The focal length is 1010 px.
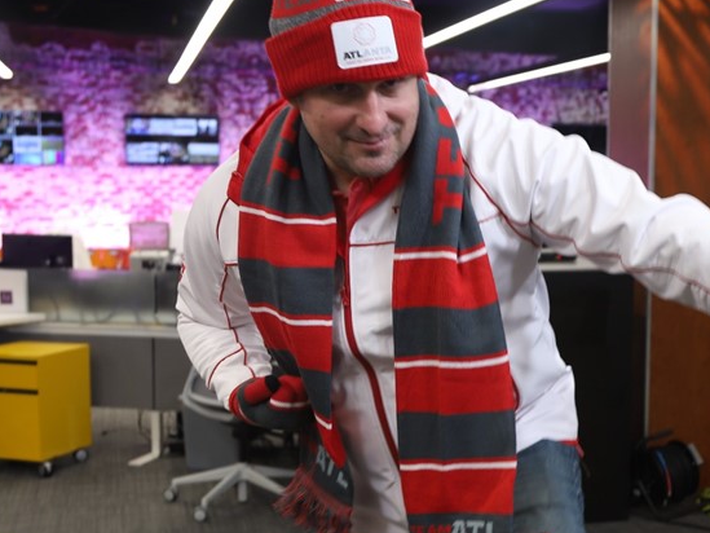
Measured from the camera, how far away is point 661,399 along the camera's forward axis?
4599 mm

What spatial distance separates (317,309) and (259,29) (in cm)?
1003

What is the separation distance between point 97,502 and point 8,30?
29.6 feet

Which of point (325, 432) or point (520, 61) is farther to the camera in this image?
point (520, 61)

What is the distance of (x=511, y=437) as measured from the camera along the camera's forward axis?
1405 mm

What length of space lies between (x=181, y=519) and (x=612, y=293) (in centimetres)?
218

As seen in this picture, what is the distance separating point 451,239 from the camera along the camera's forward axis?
1378 millimetres

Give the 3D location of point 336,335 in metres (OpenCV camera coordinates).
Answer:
(-0.02, 0.10, 1.51)

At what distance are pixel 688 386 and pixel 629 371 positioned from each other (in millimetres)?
498

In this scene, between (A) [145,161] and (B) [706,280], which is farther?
(A) [145,161]

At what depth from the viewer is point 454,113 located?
151cm

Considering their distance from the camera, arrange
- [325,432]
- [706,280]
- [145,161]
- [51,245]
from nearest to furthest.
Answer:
[706,280], [325,432], [51,245], [145,161]

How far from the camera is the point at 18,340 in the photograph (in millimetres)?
6182

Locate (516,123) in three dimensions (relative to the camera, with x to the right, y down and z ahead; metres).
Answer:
(0.23, -0.21, 1.46)

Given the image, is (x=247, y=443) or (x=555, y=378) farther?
(x=247, y=443)

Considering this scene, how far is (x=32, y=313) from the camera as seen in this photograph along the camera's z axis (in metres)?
6.27

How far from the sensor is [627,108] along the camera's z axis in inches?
189

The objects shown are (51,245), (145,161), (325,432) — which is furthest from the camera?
(145,161)

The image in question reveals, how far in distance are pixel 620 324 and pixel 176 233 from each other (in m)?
4.23

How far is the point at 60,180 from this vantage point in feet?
42.4

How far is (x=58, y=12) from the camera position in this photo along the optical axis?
34.7 feet

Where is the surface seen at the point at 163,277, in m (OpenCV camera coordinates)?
(-1.07, 0.07, 5.98)

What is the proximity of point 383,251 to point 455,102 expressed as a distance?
0.83 ft
